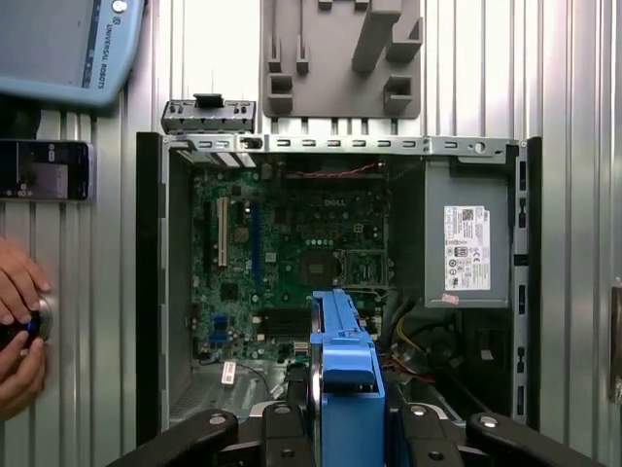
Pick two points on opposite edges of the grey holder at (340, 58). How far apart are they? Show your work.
Actual size ≈ 20.8 cm
Edges: (262, 58), (420, 58)
Size in pixels = 420 - 262 = 158 px
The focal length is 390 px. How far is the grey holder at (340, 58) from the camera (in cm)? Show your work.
Depth = focal length × actual size / size in pixels = 390 × 20.8 / 158 = 51.3 cm
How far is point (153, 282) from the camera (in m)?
0.332
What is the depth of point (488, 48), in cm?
51.5
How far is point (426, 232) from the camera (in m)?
0.353
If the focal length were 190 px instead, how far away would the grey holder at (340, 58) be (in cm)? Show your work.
Depth = focal length × actual size / size in pixels = 190 × 20.8 / 158 = 25.0 cm
